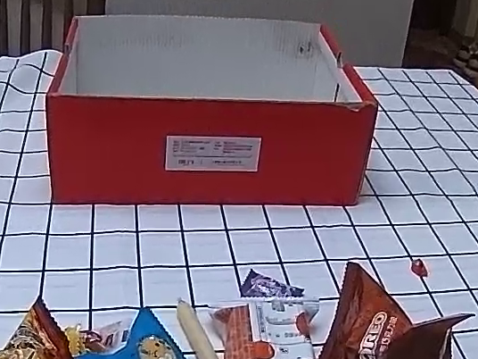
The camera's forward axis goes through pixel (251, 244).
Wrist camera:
What are the coordinates, in meters, of the brown foil packet in a camera-centered frame with axes x right, y down, z forward? (0.083, 0.070, 0.399)
